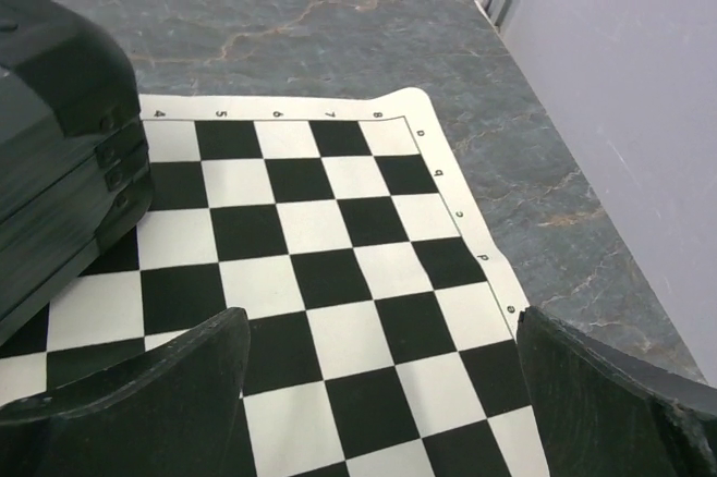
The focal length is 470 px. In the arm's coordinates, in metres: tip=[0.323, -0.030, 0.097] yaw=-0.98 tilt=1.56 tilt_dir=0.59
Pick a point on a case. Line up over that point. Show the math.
Case: at (41, 182)
Where the gripper would land: (335, 413)
Gap right in the picture ≈ -0.121 m
Gap up in the picture ≈ 0.046 m
Picture right, in the arm's axes = (cos(yaw), sin(yaw)) = (cos(-0.98), sin(-0.98)) = (0.557, -0.830)
Picture up, in the arm's axes = (-sin(yaw), cos(yaw)) = (0.830, 0.557)
Move = gap right × picture right + gap up × picture up = -0.121 × (0.557, -0.830) + 0.046 × (0.830, 0.557) = (-0.029, 0.126) m
Target = tip + move = (0.323, -0.030) + (-0.029, 0.126) = (0.294, 0.096) m
Length of the move = √((-0.029)² + 0.126²) = 0.129 m
Already lined up (within 0.02 m)? 0.129 ≥ 0.02, so no
